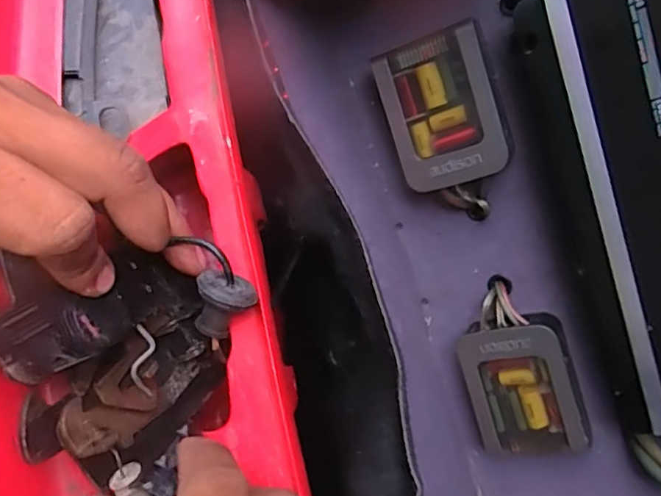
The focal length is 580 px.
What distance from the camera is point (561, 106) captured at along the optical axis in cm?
46.4

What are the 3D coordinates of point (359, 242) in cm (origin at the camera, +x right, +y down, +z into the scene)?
(1.4, -0.3, 28.4)

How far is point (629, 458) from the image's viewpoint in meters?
0.518

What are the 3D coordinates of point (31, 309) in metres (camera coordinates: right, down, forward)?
(-0.108, 0.022, 0.211)

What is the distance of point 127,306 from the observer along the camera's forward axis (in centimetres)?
24.4

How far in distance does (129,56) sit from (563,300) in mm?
400

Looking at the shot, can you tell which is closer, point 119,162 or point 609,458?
point 119,162

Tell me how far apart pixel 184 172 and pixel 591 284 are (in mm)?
344

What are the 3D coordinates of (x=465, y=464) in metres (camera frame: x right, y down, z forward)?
(0.137, 0.219, 0.591)

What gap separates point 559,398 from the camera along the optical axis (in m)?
0.510

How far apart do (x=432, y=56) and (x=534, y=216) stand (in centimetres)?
16.3

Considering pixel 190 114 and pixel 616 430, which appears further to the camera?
pixel 616 430

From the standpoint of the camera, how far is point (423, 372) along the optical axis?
1.785 feet

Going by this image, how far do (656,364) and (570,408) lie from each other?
91 millimetres

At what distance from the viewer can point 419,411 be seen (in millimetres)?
531

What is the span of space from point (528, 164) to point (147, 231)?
1.208 feet

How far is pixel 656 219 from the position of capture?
16.60 inches

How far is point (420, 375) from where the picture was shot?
540mm

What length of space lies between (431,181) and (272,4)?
19.4 cm

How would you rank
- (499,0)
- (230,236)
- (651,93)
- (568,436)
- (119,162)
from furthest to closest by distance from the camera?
(568,436)
(499,0)
(651,93)
(230,236)
(119,162)

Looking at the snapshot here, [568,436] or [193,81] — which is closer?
[193,81]

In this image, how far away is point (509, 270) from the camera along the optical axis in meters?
0.528

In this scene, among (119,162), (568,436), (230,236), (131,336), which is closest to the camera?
(119,162)
